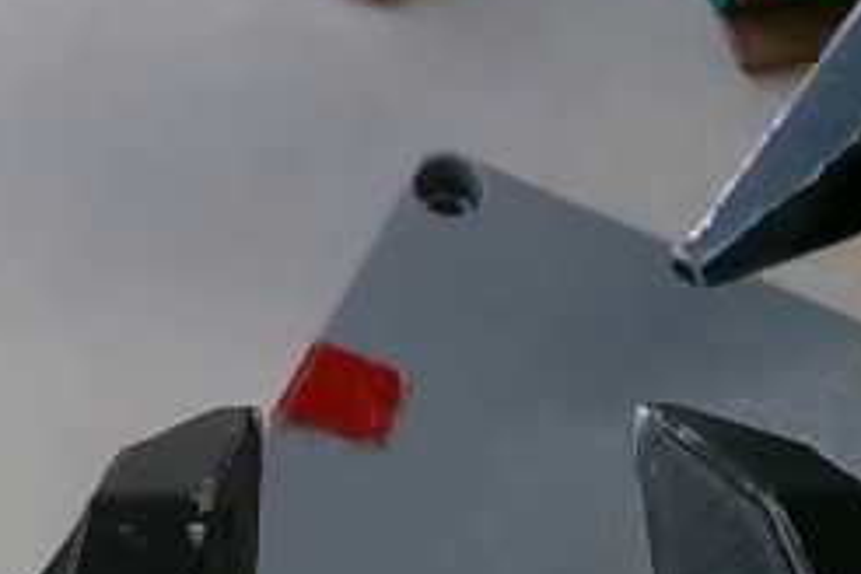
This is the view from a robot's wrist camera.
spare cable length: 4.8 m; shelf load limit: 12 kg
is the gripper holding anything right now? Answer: no, its jaws are open and there's nothing gripped between them.
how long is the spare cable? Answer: the spare cable is 4.8 m long.
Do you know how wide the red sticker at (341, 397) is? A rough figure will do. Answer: 11 mm
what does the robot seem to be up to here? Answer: it seems to be moving its open gripper over a flat grey panel, though the exact task isn't clear.
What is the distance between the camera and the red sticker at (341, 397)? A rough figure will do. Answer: 138 mm
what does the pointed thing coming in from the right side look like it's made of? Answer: shiny metal, by the look of it
